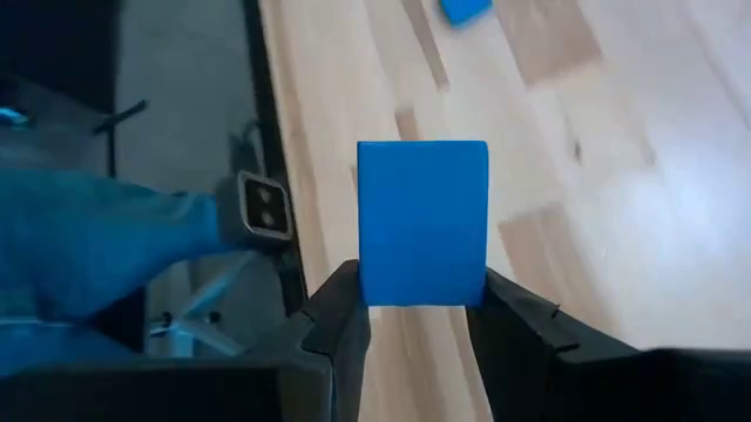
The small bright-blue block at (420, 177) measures 2.9 cm across.
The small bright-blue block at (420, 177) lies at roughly 8.6 cm from the camera.
